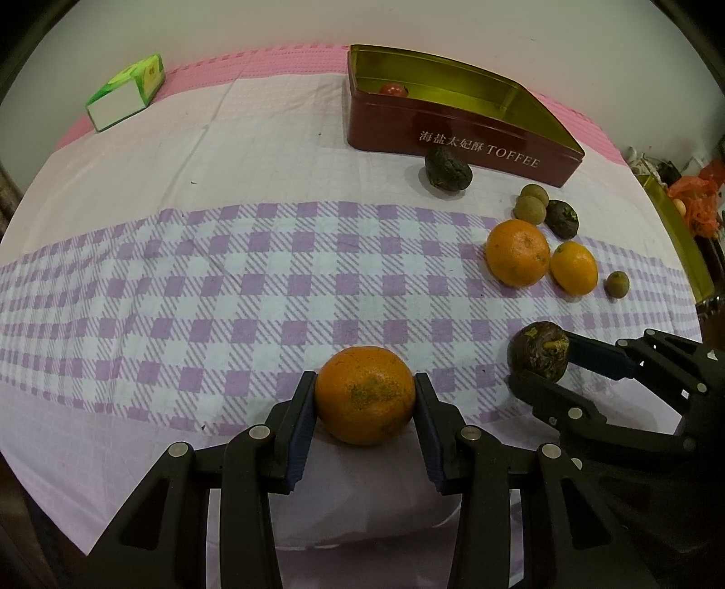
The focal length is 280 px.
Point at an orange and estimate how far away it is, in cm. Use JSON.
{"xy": [365, 395], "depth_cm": 9.5}
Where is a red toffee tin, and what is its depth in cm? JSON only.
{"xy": [462, 136], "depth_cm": 18.1}
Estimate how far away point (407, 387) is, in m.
0.102
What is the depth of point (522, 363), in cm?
13.1
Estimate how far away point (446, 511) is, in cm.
10.6
